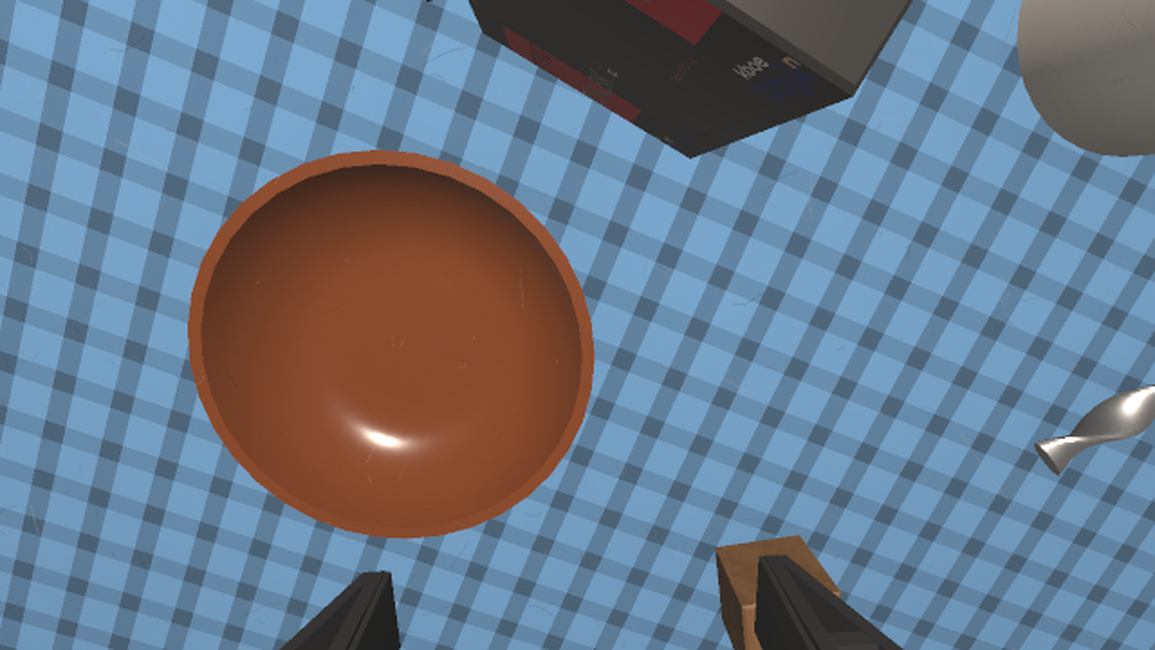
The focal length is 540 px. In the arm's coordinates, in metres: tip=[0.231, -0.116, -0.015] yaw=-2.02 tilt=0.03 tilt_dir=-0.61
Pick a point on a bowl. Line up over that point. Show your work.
Bowl: pixel (390, 343)
Spot straight below the gripper: (571, 459)
Offset right in the image ≈ -0.047 m
Offset up in the image ≈ 0.038 m
Image right, in the arm's axes = (cos(yaw), sin(yaw)) = (cos(-2.02), sin(-2.02)) = (-0.434, -0.901)
Image up, in the arm's axes = (-sin(yaw), cos(yaw)) = (0.901, -0.434)
Move = offset right × image right + offset up × image up = -0.047 × (-0.434, -0.901) + 0.038 × (0.901, -0.434) = (0.055, 0.026) m
Target = tip + move = (0.231, -0.116) + (0.055, 0.026) = (0.286, -0.090) m
Distance to move = √(0.055² + 0.026²) = 0.061 m
Lined up before moving (within 0.02 m)? 0.061 ≥ 0.02, so no
